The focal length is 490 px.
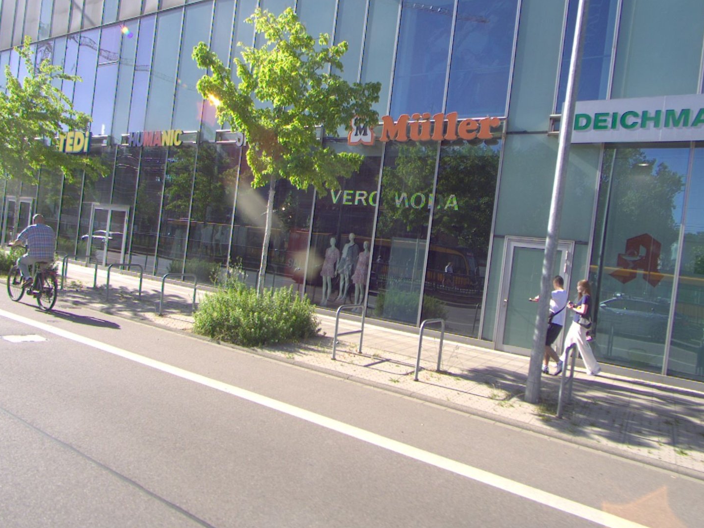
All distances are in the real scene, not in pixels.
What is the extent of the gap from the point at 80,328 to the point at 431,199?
9.26 meters

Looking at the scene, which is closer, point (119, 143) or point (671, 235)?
point (671, 235)

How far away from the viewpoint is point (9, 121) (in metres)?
13.7

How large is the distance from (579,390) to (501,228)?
400 cm

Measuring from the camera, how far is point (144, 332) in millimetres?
8607

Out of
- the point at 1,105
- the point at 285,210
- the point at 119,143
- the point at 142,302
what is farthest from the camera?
the point at 285,210

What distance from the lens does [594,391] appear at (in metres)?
7.62

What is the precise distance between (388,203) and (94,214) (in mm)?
11686

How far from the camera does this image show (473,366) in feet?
27.9

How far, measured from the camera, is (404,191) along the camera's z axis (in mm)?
14719

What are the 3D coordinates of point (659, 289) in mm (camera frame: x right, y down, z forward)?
(5731, 462, 8925)

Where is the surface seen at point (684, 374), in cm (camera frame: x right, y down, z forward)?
(600, 193, 865)

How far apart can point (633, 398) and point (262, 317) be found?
6140 mm

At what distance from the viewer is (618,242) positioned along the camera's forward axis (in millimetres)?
9336

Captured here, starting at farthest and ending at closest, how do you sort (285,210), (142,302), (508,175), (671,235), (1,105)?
(285,210), (1,105), (142,302), (508,175), (671,235)

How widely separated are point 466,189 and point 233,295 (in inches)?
340

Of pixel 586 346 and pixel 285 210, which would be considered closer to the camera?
pixel 586 346

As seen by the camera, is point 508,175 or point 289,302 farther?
point 508,175

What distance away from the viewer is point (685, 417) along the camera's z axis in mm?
6700

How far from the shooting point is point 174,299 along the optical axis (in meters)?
13.2

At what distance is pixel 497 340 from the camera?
10451mm

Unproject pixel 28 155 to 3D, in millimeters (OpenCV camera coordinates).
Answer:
(-9495, -3070, 14552)

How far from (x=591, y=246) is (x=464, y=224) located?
221 inches
